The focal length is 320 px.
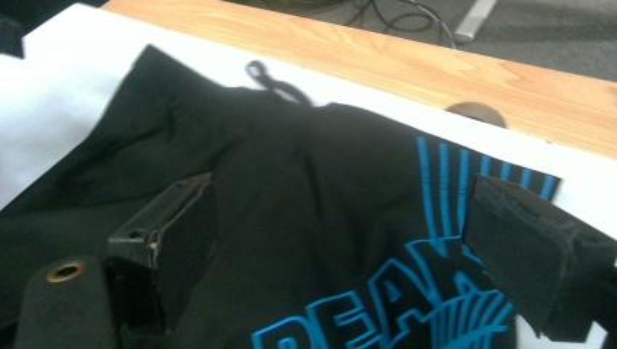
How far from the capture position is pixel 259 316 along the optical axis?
0.171 meters

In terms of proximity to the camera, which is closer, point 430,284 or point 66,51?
point 430,284

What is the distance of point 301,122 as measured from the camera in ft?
0.776

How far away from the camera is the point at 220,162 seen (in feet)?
0.769

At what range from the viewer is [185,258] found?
0.236 ft

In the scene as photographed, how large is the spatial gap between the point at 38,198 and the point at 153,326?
261mm

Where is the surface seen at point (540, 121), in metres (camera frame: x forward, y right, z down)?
(0.243, 0.180, -0.041)

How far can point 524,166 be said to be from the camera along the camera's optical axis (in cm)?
18.5

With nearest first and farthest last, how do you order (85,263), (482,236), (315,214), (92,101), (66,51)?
(85,263) → (482,236) → (315,214) → (92,101) → (66,51)

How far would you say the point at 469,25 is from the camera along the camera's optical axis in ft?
3.936

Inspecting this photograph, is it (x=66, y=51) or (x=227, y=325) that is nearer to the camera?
(x=227, y=325)

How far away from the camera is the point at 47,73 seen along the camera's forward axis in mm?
361

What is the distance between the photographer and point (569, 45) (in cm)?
109.4

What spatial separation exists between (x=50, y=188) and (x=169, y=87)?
0.126m

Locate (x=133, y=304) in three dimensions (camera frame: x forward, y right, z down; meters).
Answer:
(0.062, -0.035, 0.026)

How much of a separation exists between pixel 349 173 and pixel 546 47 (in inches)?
51.03

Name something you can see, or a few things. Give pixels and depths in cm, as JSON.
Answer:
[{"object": "shorts", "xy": [306, 218], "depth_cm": 19.8}]
